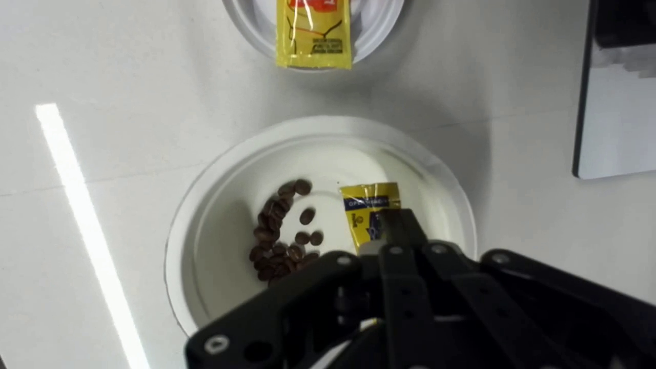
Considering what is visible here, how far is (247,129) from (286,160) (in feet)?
0.090

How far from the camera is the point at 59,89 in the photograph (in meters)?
0.193

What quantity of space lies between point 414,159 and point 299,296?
114 mm

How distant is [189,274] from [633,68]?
280 millimetres

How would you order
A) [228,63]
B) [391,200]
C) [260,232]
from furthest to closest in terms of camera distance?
[260,232], [228,63], [391,200]

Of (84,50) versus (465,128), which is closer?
(84,50)

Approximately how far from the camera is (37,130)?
198 millimetres

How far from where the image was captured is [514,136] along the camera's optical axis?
0.764ft

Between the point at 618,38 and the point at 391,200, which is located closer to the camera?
the point at 391,200

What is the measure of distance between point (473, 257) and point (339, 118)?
10.2 centimetres

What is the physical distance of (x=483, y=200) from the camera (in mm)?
244

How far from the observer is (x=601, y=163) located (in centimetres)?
24.4

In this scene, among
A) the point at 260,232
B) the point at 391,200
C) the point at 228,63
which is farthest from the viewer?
the point at 260,232

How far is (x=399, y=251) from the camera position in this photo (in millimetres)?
126

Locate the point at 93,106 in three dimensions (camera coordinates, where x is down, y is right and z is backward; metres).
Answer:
(-0.043, -0.124, -0.197)

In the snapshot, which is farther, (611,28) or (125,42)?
(611,28)

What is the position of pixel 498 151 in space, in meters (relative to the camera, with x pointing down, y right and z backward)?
(-0.022, 0.105, -0.235)

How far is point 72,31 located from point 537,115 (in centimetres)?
26.0

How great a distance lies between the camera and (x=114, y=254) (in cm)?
22.4

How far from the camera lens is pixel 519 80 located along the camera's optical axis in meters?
0.222

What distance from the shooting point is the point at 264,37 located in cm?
18.9

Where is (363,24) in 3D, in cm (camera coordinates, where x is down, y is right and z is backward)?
(-8.1, 1.6, -18.6)

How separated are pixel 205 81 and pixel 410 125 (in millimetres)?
118
